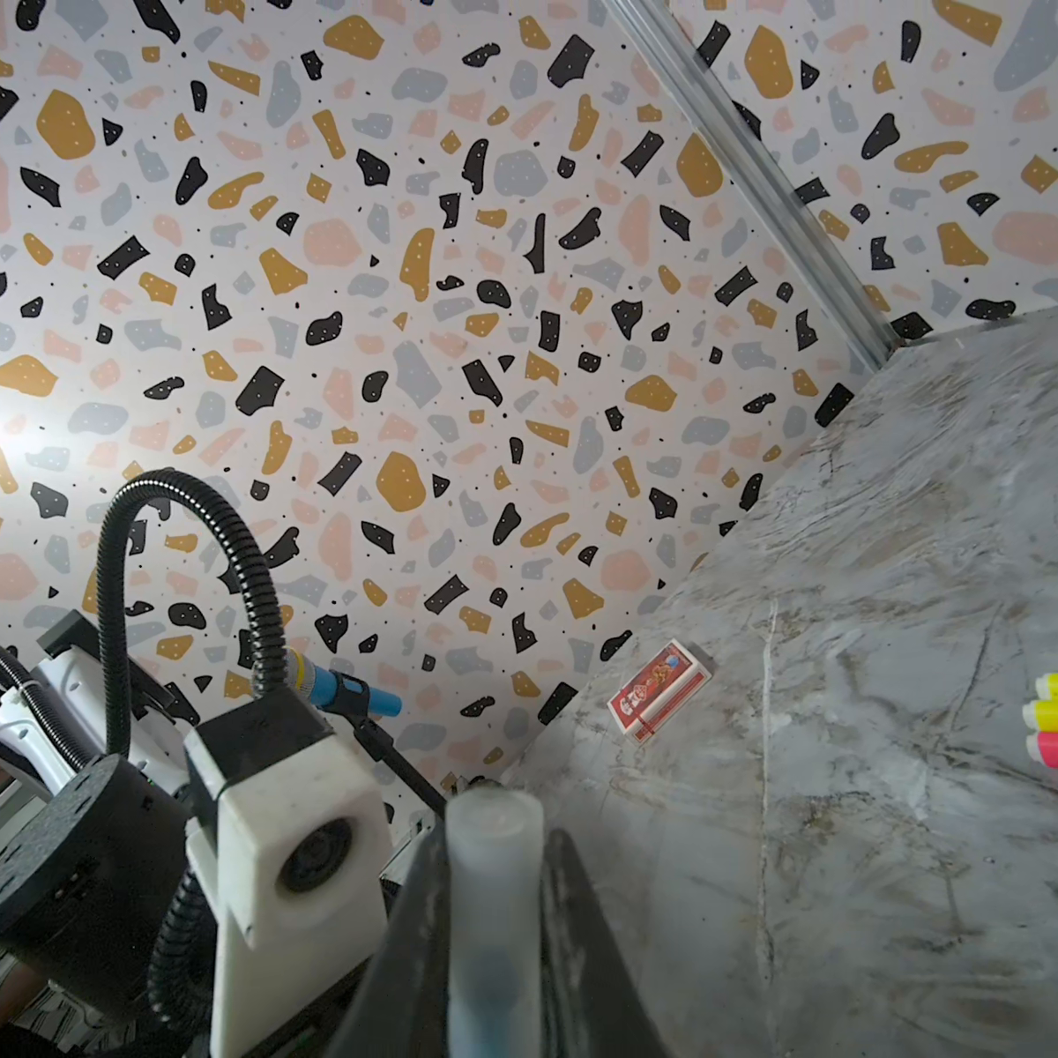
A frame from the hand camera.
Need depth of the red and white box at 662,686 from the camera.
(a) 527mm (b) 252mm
a
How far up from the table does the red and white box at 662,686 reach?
20mm.
